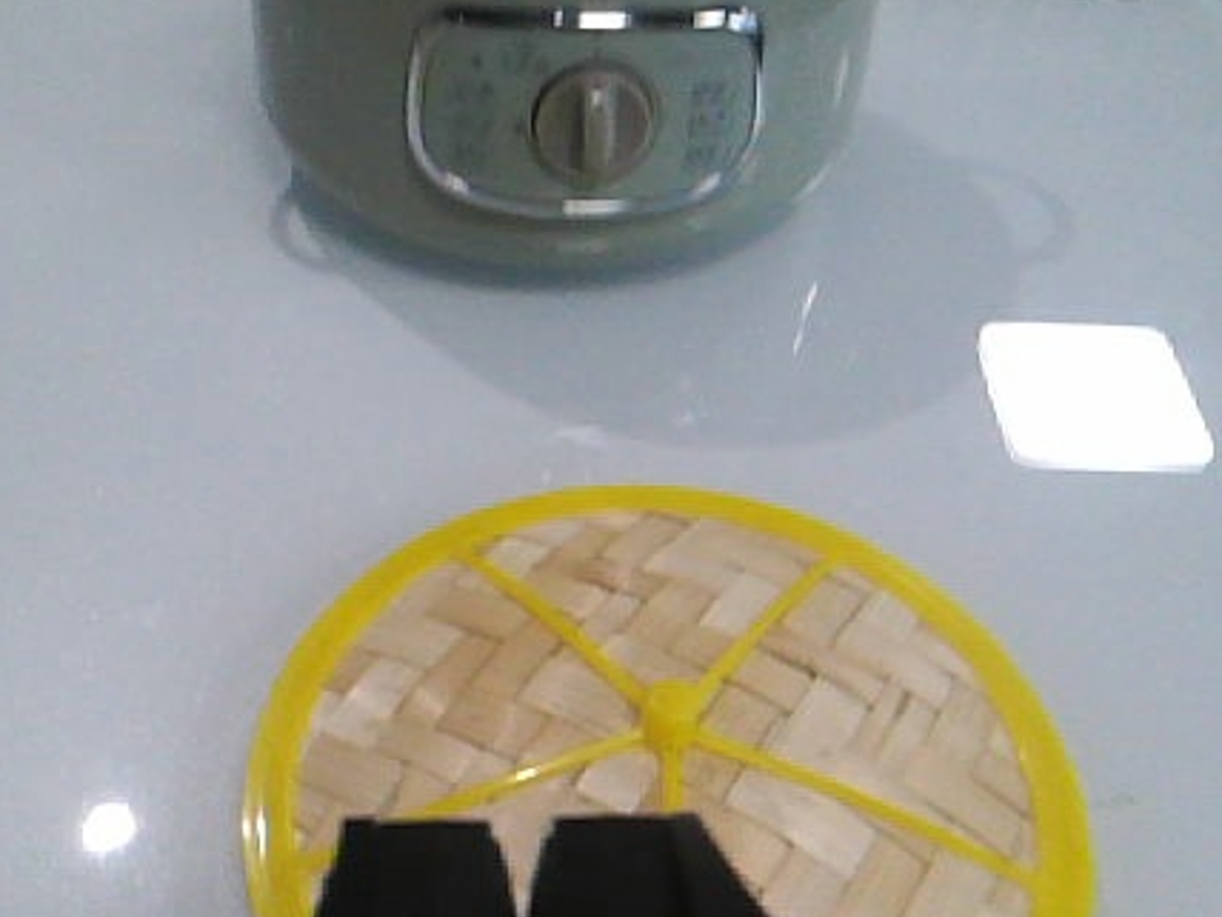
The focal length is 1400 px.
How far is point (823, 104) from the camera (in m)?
0.51
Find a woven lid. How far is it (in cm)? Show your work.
Position in the image: (609, 649)
Edges: (276, 688), (1085, 847)
Size in pixels = √((1085 - 276)² + (847 - 688)²) = 824 px
True size ≈ 21.6 cm
Distance from the camera = focal length × true size / size in pixels = 1400 × 21.6 / 824 = 36.7 cm
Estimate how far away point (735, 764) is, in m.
0.35
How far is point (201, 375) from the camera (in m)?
0.50
